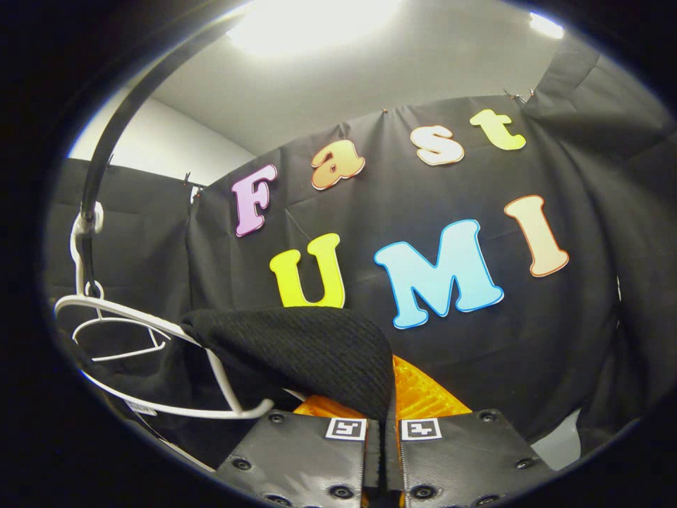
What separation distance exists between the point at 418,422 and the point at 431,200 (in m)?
0.70

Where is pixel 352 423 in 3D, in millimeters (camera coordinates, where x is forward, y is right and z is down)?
(60, 1, 69)

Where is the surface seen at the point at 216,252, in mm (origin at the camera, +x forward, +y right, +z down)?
(932, -566, -13)

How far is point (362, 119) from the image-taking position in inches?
33.84

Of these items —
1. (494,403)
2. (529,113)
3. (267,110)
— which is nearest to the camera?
(494,403)

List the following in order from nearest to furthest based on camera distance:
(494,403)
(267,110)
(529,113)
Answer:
(494,403) < (529,113) < (267,110)

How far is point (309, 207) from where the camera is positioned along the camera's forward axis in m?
0.82

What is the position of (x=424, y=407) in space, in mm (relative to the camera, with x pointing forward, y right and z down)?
(73, 34, 78)

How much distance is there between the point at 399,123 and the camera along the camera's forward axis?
77.8 centimetres

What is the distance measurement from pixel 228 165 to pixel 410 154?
103.20 inches

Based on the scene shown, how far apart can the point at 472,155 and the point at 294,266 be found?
77.6 centimetres

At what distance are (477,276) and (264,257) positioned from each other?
2.420ft

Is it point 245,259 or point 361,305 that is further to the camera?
point 245,259

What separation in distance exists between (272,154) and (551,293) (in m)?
1.29

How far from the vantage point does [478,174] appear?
0.60 metres

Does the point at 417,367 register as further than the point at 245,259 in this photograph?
No

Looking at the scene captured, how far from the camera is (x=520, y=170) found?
1.767 ft

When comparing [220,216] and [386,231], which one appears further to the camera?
[220,216]

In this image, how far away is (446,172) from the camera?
2.123 ft

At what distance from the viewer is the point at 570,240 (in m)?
0.43

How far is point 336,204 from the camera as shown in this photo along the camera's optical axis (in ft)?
2.56

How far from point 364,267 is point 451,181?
42.6 centimetres

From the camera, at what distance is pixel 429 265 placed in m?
0.61
